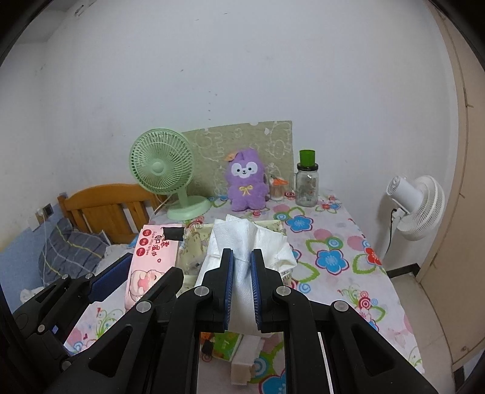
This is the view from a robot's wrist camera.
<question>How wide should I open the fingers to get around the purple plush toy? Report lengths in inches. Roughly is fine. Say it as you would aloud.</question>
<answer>five inches</answer>
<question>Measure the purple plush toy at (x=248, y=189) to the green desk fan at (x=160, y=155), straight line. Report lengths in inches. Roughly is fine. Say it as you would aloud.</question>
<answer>twelve inches</answer>
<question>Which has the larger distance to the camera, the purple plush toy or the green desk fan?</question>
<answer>the purple plush toy</answer>
